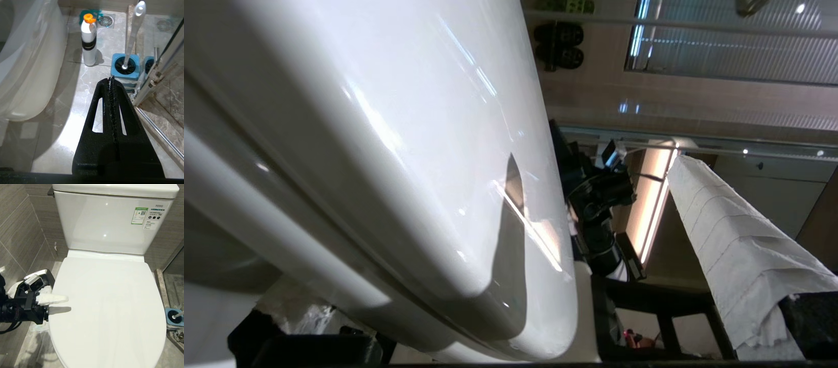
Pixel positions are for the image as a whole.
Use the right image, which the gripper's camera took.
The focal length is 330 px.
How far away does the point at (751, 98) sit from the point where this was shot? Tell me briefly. Close to 1.61 meters.
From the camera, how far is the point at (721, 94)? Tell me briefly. About 1.64 meters.
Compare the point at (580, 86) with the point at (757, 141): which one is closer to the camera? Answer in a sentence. It's the point at (757, 141).
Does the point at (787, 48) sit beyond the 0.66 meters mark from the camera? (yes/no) yes
